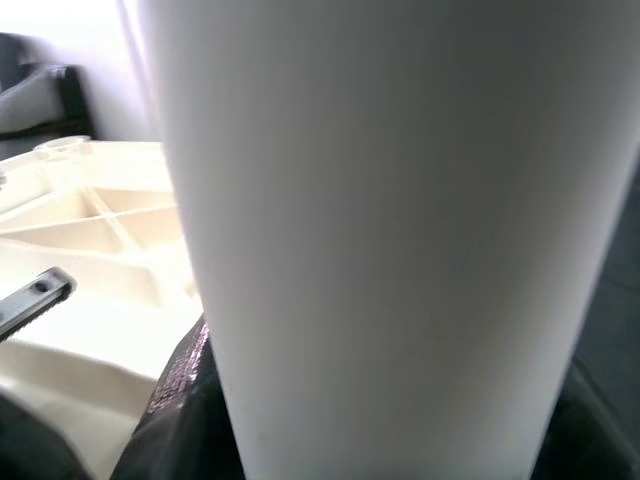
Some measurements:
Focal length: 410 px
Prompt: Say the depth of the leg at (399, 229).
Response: Roughly 46 millimeters.

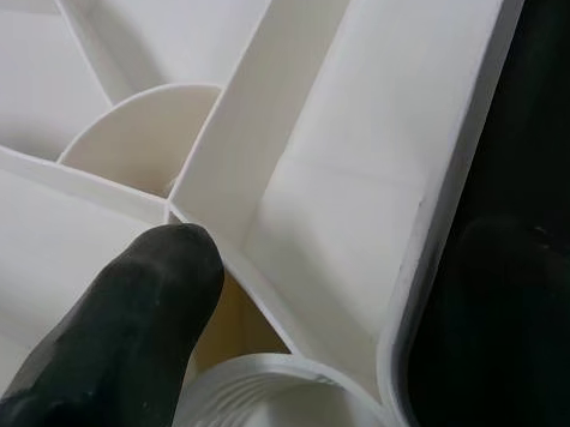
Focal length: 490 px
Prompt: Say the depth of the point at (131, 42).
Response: Roughly 200 millimeters.

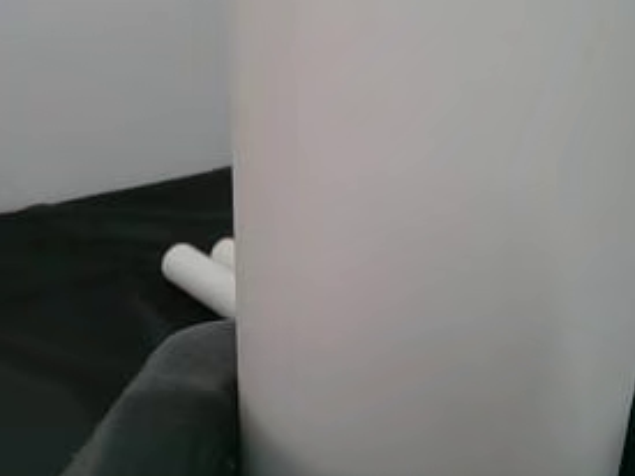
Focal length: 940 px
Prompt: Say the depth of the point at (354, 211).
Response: Roughly 62 millimeters.

